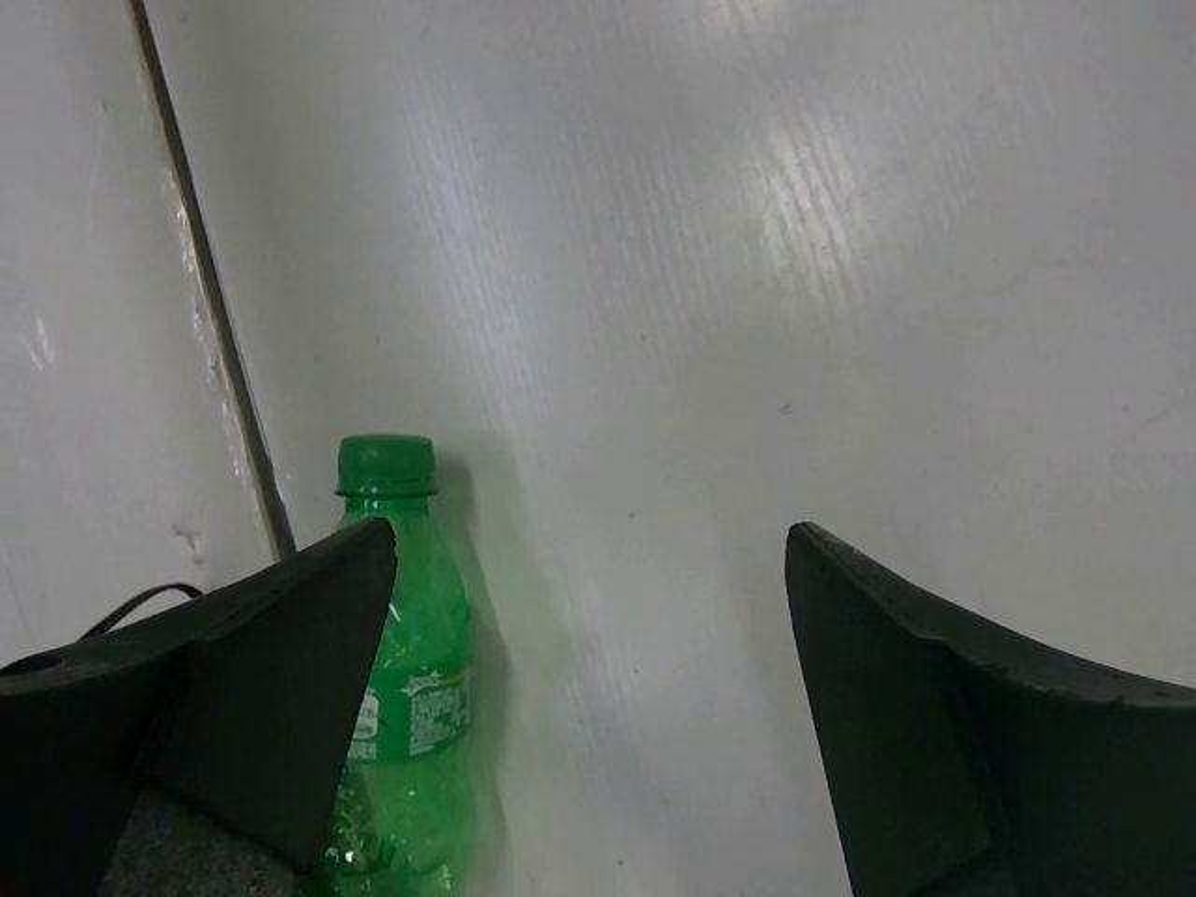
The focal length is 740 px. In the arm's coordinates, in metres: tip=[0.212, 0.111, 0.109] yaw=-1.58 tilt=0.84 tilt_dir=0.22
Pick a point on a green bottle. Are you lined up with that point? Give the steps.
Green bottle: pixel (397, 692)
Going straight down, the gripper lands at: (672, 483)
Gap right in the picture: about -0.071 m
Gap up in the picture: about -0.058 m
Picture right, in the arm's axes = (cos(yaw), sin(yaw)) = (cos(-1.58), sin(-1.58)) = (-0.009, -1.000)
Picture up, in the arm's axes = (-sin(yaw), cos(yaw)) = (1.000, -0.009)
Move = gap right * picture right + gap up * picture up = -0.071 * (-0.009, -1.000) + (-0.058) * (1.000, -0.009) = (-0.057, 0.072) m
Goal = tip + move = (0.212, 0.111) + (-0.057, 0.072) = (0.155, 0.183) m
Length of the move = sqrt((-0.057)^2 + 0.072^2) = 0.092 m
Lined up (within 0.02 m)? 0.092 >= 0.02, so no
